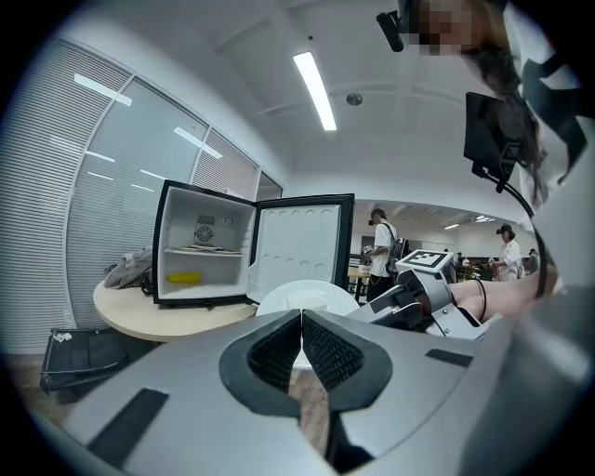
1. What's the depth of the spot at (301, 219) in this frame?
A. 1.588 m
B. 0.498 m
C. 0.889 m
B
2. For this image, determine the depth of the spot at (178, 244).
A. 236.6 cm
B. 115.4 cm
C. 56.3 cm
C
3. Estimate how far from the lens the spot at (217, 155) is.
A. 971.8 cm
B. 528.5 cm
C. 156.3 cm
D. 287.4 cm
C
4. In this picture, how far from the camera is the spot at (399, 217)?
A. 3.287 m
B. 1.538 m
A
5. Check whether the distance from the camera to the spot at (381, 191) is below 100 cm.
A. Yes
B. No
B
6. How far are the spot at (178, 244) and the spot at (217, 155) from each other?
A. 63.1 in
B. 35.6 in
A
